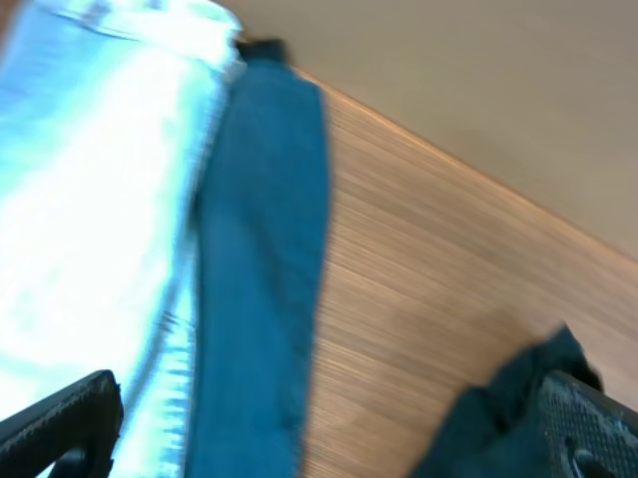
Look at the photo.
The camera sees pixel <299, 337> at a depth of 32.9 cm.
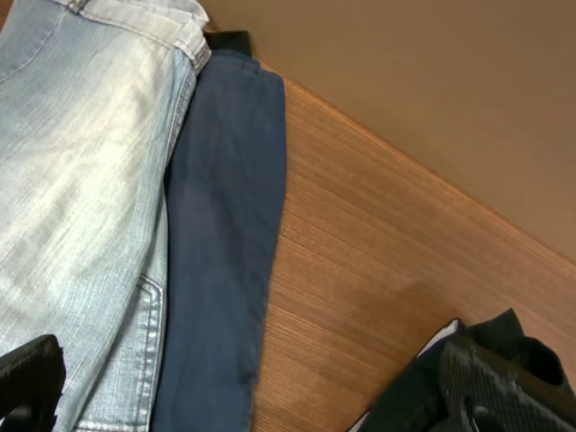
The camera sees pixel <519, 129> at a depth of 39.4 cm.
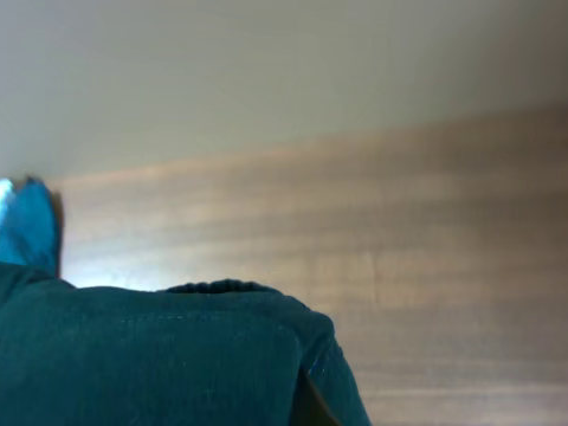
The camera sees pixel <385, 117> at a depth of 78.9 cm.
